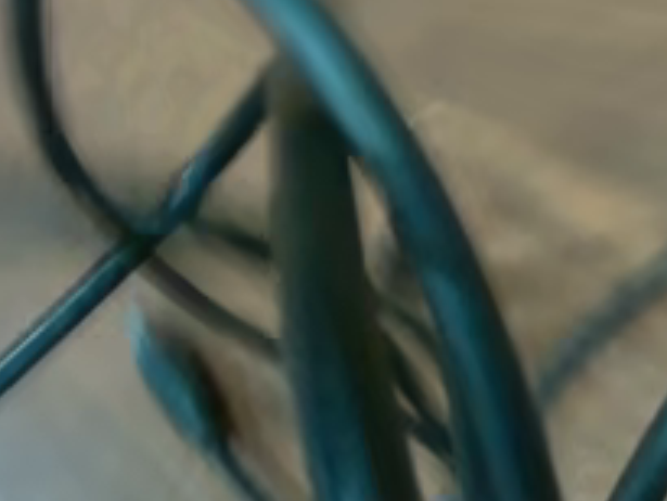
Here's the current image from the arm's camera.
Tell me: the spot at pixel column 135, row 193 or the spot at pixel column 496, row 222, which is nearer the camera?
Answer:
the spot at pixel column 496, row 222
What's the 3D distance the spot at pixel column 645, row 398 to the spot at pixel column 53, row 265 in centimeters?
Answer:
19.2 cm
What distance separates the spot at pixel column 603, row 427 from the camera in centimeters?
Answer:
19.2 cm
